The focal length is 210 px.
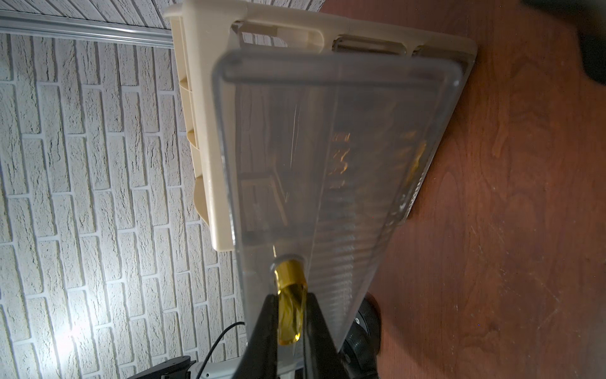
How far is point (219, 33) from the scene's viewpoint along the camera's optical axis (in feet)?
0.41

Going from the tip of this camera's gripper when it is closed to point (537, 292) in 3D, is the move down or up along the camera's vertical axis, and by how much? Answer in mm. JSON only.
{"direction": "down", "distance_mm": 29}

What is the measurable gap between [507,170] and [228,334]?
89.9 cm

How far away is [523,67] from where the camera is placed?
6.66 inches

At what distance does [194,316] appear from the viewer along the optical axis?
72.4 cm

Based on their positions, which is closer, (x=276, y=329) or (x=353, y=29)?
(x=276, y=329)

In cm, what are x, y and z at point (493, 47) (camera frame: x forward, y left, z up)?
(18.6, -17.6, 11.4)

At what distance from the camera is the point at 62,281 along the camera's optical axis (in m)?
0.59

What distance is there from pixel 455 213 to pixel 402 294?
5.79 inches

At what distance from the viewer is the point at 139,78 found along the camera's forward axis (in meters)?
0.58

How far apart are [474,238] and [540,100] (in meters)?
0.12

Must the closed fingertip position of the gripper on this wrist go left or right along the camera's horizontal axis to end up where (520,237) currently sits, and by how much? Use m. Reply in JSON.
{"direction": "right", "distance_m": 0.191}

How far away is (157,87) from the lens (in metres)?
0.60

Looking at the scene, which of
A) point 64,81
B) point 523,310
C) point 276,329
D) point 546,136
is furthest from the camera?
point 64,81

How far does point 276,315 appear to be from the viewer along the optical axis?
8.5cm

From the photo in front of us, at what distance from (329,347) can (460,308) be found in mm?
252

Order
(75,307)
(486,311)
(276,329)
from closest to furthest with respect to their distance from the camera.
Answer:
(276,329) → (486,311) → (75,307)

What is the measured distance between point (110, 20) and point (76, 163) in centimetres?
35.4

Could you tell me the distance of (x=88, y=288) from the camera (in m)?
0.61

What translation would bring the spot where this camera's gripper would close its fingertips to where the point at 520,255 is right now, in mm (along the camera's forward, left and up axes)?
(84, -192, -3)

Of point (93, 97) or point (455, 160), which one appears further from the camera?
point (93, 97)

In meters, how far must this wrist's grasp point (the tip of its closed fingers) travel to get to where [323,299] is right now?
0.05

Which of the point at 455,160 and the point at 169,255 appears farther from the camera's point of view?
the point at 169,255

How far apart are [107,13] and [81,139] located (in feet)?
0.99

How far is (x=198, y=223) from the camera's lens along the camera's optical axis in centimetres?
68.1

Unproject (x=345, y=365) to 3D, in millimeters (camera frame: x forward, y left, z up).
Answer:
(311, -76, -244)

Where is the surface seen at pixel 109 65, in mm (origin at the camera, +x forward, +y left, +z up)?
(558, 485, 296)
